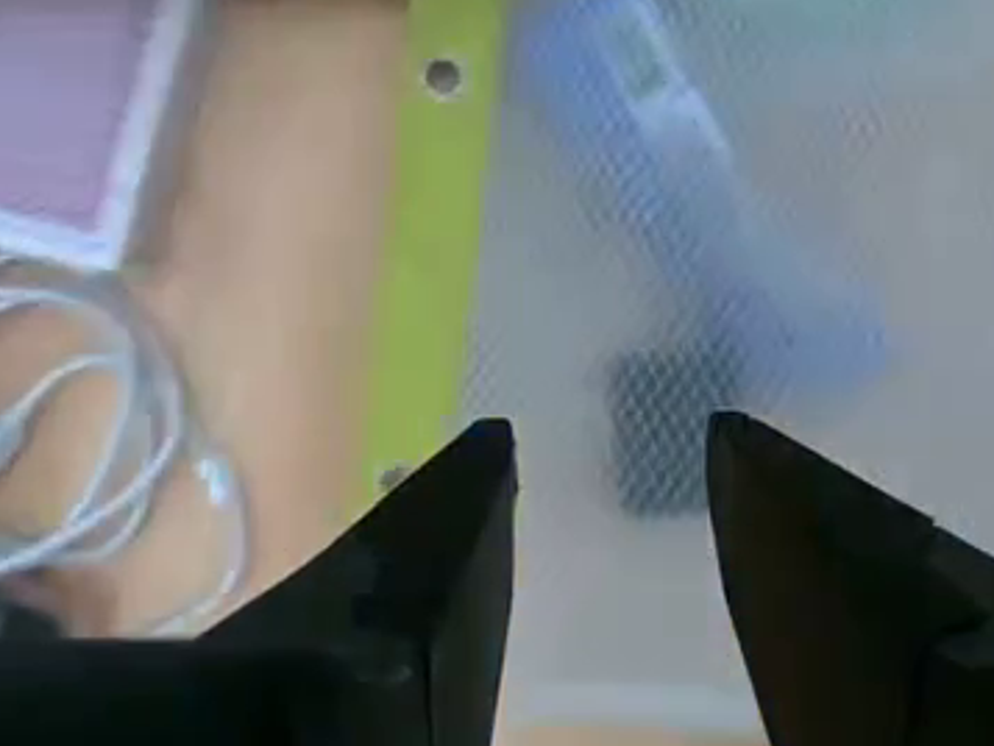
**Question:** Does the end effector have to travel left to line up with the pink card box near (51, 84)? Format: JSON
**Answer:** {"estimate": true}

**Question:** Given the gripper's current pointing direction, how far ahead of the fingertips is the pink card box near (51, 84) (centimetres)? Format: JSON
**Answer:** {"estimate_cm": 14.4}

